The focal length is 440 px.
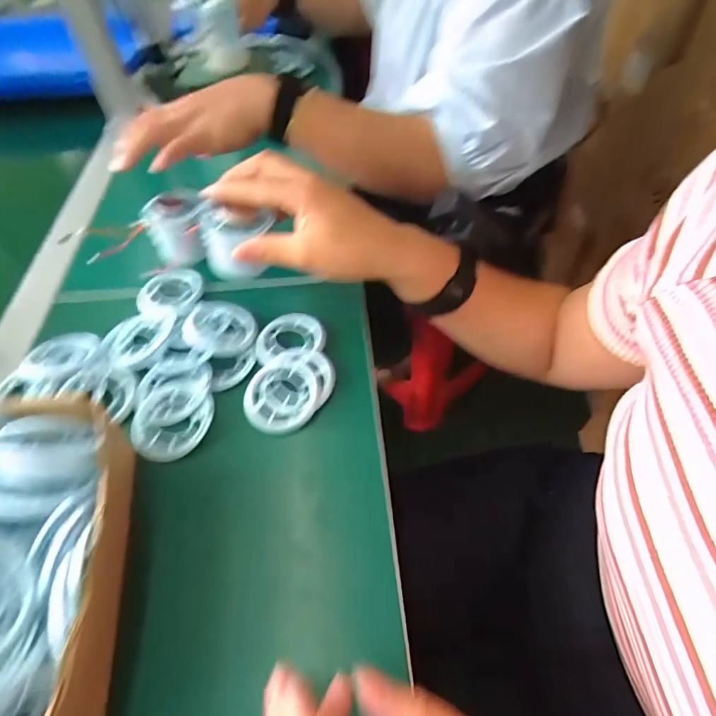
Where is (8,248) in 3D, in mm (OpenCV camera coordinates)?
(-597, -186, 749)

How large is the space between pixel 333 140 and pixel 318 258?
16.0 centimetres

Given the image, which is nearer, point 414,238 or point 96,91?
point 414,238

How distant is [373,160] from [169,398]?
299mm

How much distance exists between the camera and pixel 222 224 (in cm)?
33.4

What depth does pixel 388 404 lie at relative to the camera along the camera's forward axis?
106.3 centimetres

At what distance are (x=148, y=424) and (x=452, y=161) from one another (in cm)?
38.1

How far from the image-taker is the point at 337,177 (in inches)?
17.74

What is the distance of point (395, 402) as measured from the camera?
3.499 ft

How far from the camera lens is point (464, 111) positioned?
426 millimetres

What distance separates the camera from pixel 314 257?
0.32 meters

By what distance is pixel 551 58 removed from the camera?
0.42 metres

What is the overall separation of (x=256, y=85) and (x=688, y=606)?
49.2cm

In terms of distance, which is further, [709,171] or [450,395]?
[450,395]

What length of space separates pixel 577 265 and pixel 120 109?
1093mm

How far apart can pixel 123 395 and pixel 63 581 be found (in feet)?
0.53

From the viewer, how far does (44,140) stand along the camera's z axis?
69.6cm

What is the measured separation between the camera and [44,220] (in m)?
0.77

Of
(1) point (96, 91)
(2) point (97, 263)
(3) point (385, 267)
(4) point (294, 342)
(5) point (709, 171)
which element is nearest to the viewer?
(5) point (709, 171)

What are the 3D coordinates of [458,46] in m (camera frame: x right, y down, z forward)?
(0.099, -0.305, 0.429)

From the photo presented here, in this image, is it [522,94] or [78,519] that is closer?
[78,519]

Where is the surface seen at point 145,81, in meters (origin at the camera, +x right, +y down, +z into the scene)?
(-0.306, -0.397, 0.630)

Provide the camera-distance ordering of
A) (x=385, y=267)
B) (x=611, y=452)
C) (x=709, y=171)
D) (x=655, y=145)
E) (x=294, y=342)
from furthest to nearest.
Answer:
(x=655, y=145) > (x=294, y=342) > (x=385, y=267) > (x=611, y=452) > (x=709, y=171)
